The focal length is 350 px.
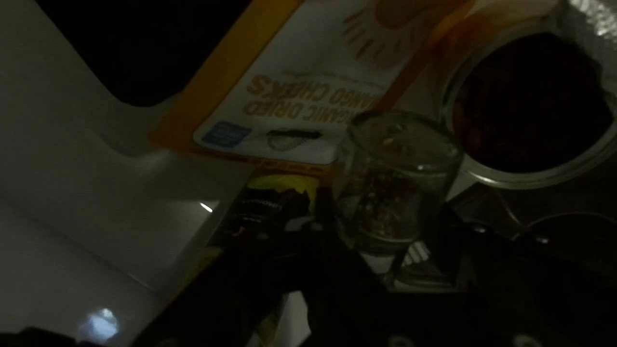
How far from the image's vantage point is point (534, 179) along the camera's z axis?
0.184 m

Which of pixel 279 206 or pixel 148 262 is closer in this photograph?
pixel 279 206

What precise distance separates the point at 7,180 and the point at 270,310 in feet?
0.844

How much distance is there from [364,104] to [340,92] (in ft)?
0.085

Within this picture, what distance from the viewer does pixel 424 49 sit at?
19.8cm

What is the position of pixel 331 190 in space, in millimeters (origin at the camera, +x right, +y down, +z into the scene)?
(10, 7, 157)

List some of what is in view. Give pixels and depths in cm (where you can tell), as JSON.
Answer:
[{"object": "yellow-black packet", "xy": [265, 202], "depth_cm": 22.0}, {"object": "small clear glass jar", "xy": [395, 188]}, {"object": "orange mango packet", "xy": [308, 91], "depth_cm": 18.4}]

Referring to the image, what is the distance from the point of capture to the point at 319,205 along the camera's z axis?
0.145m

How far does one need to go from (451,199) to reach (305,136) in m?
0.135

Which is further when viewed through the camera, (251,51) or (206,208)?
(206,208)

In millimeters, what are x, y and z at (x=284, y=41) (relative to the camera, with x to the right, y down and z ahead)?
(-11, -60, 159)

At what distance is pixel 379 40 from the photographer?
17.7 cm

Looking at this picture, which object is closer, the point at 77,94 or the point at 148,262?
the point at 77,94

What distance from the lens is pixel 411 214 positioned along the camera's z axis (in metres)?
0.142

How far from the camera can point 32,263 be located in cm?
27.0

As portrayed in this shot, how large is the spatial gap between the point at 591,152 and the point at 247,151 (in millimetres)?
176

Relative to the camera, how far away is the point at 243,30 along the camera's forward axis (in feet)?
0.517

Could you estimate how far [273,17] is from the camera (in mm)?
152
